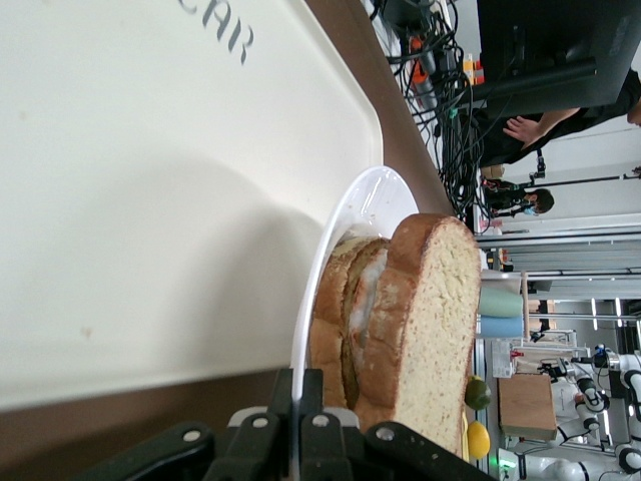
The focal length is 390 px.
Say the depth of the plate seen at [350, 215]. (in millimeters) 216 millimeters
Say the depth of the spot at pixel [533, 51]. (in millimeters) 860 millimeters
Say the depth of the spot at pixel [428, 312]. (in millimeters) 184 millimeters
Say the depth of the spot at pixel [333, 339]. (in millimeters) 186 millimeters
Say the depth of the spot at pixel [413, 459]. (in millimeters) 98 millimeters
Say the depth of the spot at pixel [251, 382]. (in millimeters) 225 millimeters
